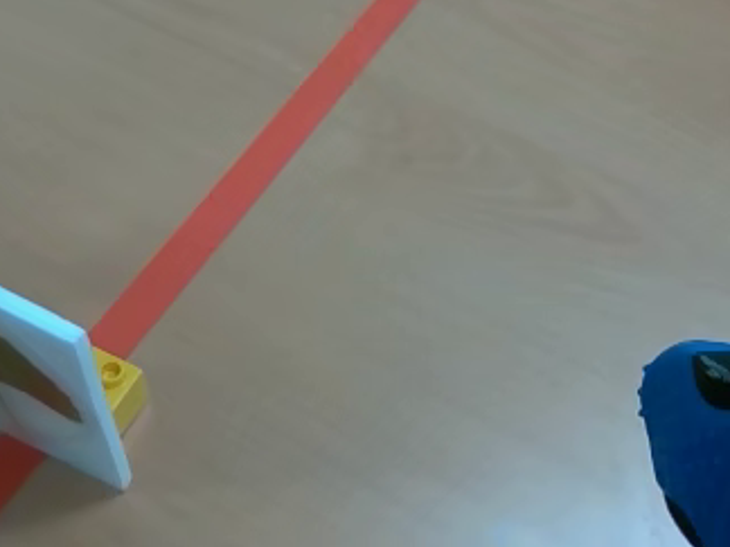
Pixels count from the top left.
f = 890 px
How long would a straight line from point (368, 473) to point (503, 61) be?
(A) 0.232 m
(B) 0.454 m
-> A
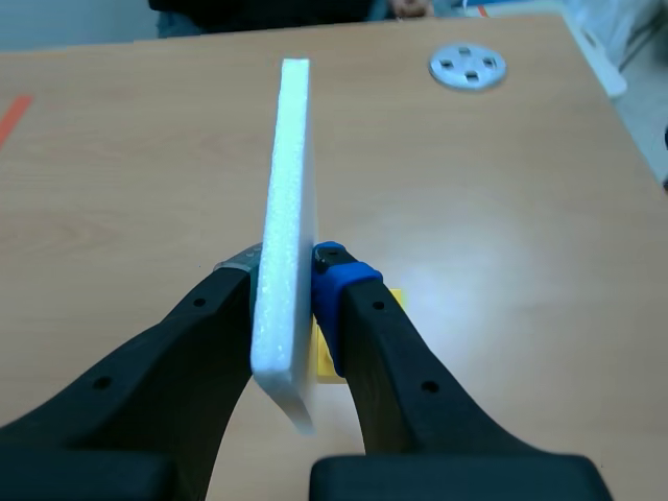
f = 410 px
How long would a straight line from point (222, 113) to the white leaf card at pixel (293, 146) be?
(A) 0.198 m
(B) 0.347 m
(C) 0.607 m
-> B
